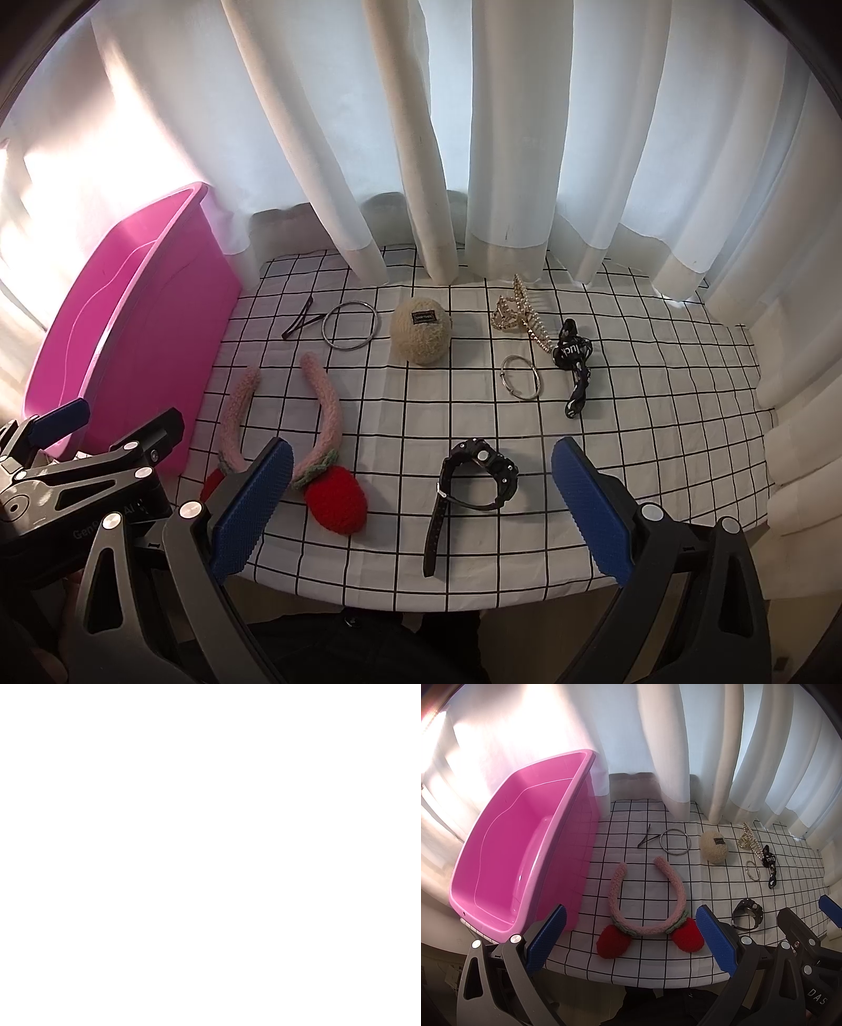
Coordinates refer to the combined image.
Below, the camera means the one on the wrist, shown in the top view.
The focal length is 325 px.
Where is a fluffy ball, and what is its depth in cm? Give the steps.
Pixel: (422, 336)
Endpoints: (420, 297), (420, 365)
Apparent size = 365 - 297 = 68 px
Real size ≈ 7.6 cm
Depth = focal length · real size / apparent size = 325 · 7.6 / 68 = 36.3 cm
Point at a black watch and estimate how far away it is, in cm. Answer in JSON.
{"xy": [473, 485], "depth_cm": 29.2}
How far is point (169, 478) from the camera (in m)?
0.30
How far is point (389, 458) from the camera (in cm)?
30.8
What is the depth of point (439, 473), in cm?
29.9
